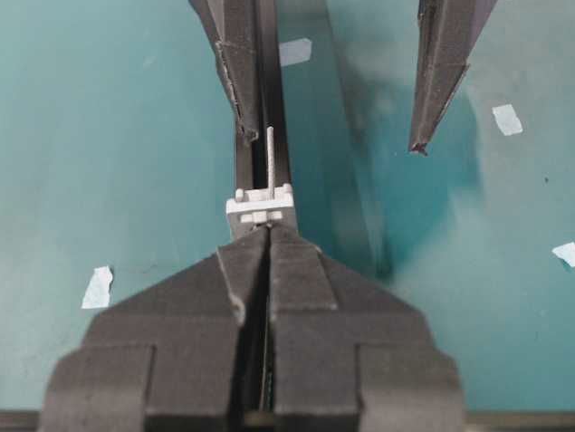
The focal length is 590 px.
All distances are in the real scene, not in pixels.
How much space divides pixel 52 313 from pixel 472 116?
0.641 feet

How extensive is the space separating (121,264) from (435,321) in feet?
0.399

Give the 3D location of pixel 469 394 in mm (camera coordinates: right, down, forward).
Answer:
(59, 58, 191)

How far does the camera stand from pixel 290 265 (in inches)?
4.39

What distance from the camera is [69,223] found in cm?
24.6

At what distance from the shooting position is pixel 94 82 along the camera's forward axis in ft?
0.982

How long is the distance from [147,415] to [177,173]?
20.0cm

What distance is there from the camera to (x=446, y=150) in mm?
255

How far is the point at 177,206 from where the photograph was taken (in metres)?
0.247

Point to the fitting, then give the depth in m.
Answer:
(262, 209), 0.171 m

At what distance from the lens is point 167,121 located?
278 mm

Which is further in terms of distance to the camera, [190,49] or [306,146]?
[190,49]

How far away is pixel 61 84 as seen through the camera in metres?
0.300

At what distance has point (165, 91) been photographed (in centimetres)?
29.1

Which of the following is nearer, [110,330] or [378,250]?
[110,330]

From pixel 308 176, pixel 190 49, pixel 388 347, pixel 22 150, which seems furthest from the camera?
pixel 190 49

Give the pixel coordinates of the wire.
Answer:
(271, 165)

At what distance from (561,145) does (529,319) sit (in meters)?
0.087

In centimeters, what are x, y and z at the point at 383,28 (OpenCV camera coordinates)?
(5.0, -9.8, 30.9)
